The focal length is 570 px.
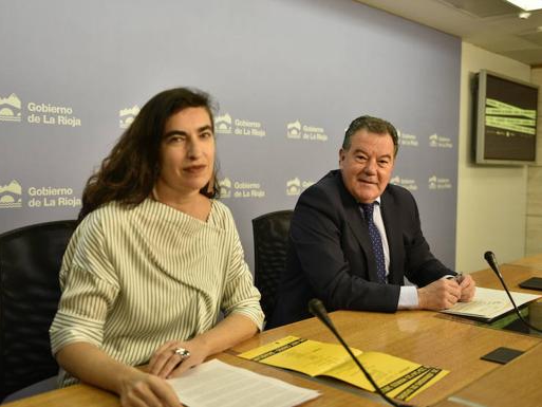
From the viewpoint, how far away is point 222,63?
3.31m

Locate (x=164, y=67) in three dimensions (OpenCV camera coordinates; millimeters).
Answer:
(-566, -723, 3012)

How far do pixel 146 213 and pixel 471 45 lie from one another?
16.3 feet

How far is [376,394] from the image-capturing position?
113 centimetres

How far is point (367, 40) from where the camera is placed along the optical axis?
14.2ft

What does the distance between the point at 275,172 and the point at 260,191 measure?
0.18 metres

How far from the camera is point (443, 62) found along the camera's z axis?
5204 mm

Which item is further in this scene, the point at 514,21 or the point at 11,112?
the point at 514,21

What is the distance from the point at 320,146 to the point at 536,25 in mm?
2384

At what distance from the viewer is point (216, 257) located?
162 centimetres

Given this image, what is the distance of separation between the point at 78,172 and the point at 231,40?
125cm

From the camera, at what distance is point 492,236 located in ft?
20.4

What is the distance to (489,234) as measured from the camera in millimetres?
6165

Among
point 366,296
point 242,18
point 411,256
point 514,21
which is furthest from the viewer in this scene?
point 514,21

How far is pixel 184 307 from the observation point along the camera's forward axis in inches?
60.4

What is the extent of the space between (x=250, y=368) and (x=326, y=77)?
302 cm

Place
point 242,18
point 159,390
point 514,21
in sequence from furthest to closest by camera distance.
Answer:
point 514,21
point 242,18
point 159,390

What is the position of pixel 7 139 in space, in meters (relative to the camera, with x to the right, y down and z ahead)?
(-1.12, -0.27, 2.42)

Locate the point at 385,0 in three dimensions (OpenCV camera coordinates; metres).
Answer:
(0.84, -1.49, 4.18)

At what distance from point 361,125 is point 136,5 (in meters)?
1.42

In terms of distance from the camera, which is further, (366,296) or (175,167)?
(366,296)

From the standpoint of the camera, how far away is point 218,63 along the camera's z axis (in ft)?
10.8
